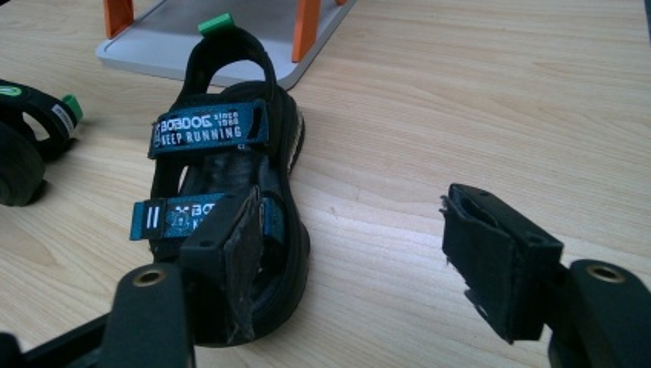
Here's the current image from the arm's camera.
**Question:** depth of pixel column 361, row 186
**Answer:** about 0.224 meters

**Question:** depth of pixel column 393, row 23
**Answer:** about 0.338 meters

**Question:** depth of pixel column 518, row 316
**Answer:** about 0.073 meters

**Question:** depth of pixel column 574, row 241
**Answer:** about 0.184 meters

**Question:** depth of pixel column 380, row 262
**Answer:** about 0.191 meters

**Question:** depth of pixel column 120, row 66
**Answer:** about 0.349 meters

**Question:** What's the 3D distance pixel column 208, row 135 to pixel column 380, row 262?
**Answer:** about 0.115 meters

